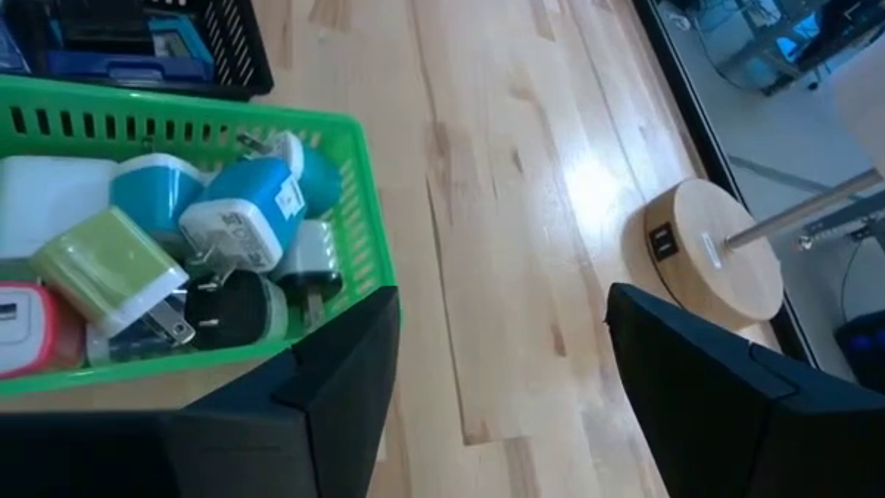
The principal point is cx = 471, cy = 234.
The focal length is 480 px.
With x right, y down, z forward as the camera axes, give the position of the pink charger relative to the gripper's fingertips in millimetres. -141, 10, 36
